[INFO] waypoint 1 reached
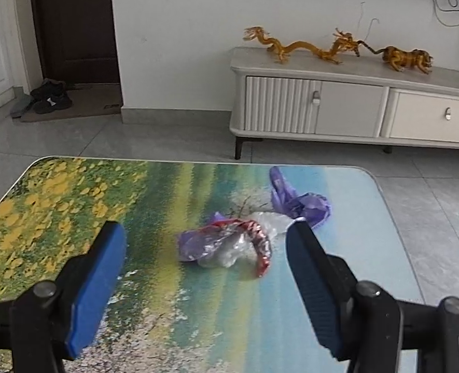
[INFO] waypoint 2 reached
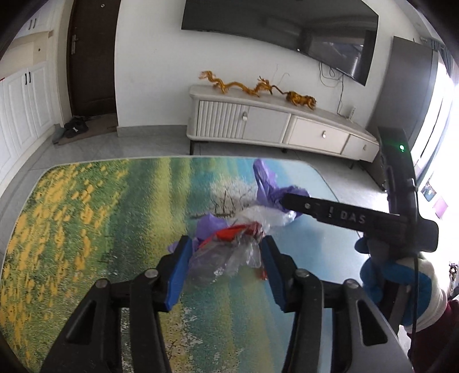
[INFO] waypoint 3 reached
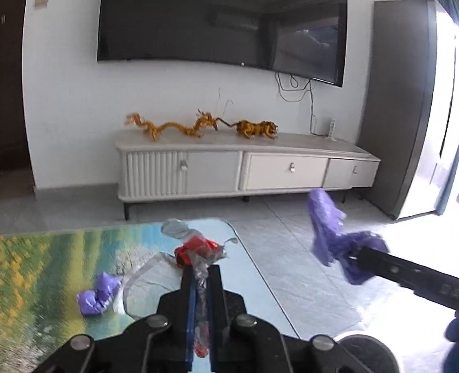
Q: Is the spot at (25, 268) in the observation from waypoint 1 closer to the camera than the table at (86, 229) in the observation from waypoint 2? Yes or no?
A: no
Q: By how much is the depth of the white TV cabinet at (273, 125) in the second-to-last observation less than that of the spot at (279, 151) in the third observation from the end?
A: 0.363 m
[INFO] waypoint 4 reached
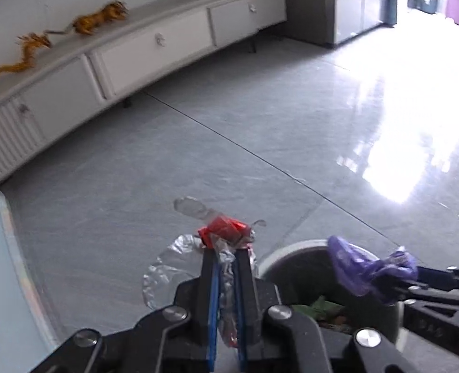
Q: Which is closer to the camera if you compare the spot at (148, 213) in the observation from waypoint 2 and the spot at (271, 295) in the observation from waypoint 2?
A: the spot at (271, 295) in the observation from waypoint 2
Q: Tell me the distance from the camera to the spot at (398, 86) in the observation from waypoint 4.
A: 1.176 m
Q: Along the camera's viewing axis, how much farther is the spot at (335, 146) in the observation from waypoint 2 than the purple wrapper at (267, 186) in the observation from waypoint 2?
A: 0.995 m
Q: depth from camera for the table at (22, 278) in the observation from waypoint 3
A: 0.274 m
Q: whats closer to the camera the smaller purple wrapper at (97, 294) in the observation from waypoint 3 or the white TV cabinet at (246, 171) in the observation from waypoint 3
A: the smaller purple wrapper
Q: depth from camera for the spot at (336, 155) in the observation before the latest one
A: 1.511 m
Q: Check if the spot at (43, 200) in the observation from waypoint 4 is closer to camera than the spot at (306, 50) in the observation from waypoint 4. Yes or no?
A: yes
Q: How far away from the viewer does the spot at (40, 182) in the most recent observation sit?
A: 1.000 m
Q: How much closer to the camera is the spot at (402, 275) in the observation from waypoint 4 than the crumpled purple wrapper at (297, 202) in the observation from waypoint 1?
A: 0.182 m
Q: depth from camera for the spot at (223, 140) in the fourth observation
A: 1.019 m
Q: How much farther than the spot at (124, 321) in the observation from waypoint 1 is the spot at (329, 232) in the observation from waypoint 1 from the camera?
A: 0.098 m
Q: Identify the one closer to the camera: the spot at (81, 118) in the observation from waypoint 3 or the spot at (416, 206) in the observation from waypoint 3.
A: the spot at (81, 118) in the observation from waypoint 3
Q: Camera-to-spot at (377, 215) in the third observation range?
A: 1.649 m
